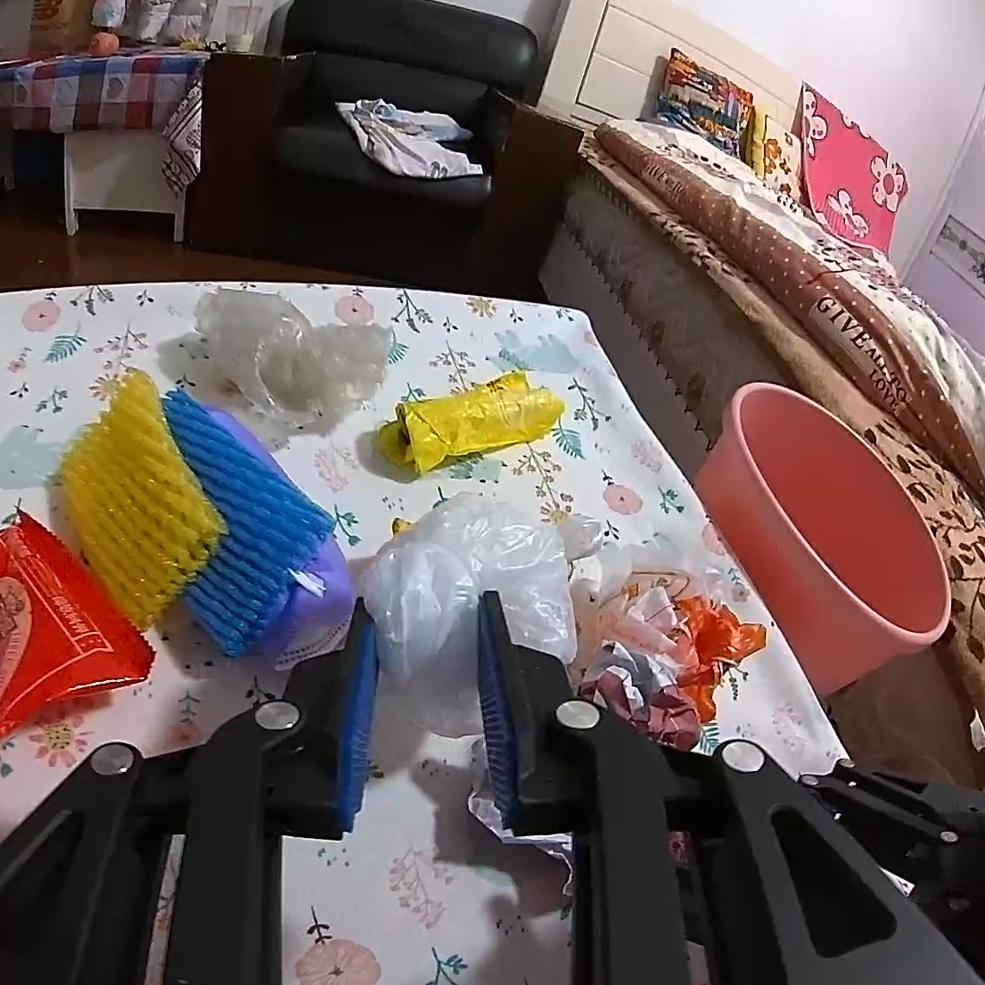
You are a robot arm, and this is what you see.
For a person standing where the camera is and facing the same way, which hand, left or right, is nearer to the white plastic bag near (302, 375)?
Left
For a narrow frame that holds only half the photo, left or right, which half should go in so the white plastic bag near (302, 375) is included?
Left
